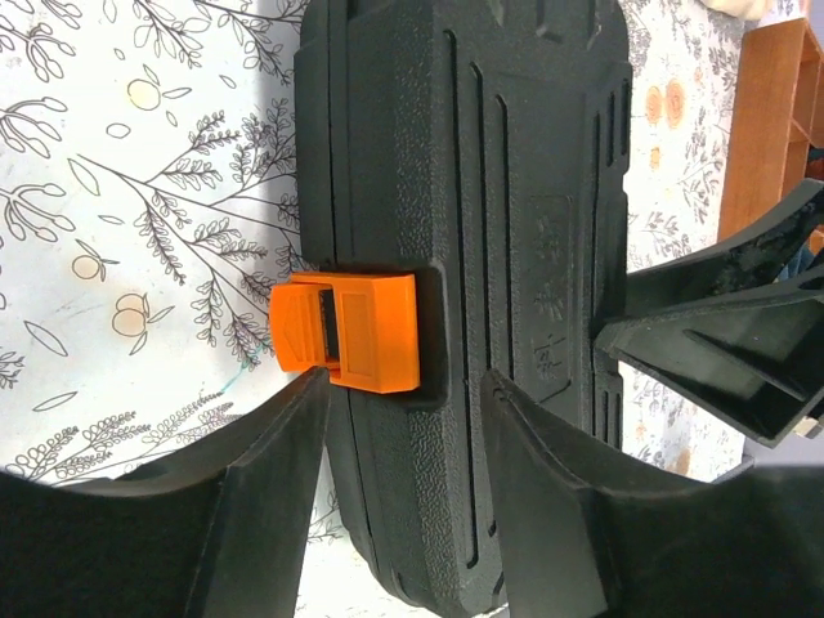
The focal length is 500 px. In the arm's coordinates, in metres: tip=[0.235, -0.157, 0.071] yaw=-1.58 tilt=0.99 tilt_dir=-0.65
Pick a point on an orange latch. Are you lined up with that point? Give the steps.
Orange latch: at (350, 325)
Going straight down, the gripper lands at: (391, 374)
Gap right in the image: about -0.005 m
Gap up in the image: about 0.014 m
Image right, in the arm's axes = (cos(yaw), sin(yaw)) = (cos(-1.58), sin(-1.58)) = (-0.009, -1.000)
Image up, in the arm's axes = (-sin(yaw), cos(yaw)) = (1.000, -0.009)
Move = gap right * image right + gap up * image up = -0.005 * (-0.009, -1.000) + 0.014 * (1.000, -0.009) = (0.014, 0.005) m
New position = tip + move = (0.235, -0.157) + (0.014, 0.005) = (0.249, -0.152) m
Distance to move = sqrt(0.014^2 + 0.005^2) = 0.015 m
Lined up (within 0.02 m)? 0.015 < 0.02, so yes
